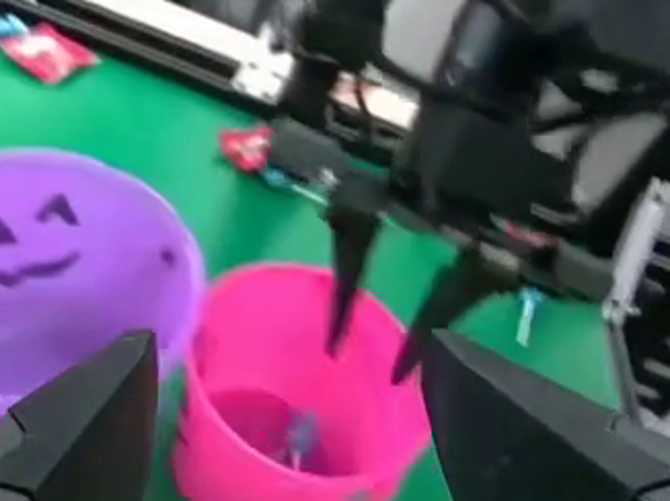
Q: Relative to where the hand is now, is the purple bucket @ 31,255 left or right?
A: Left.
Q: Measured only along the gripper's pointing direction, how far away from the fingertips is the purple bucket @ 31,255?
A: ~12.8 inches.
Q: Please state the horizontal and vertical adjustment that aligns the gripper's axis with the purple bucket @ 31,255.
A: Left 6.0 inches and down 4.1 inches.
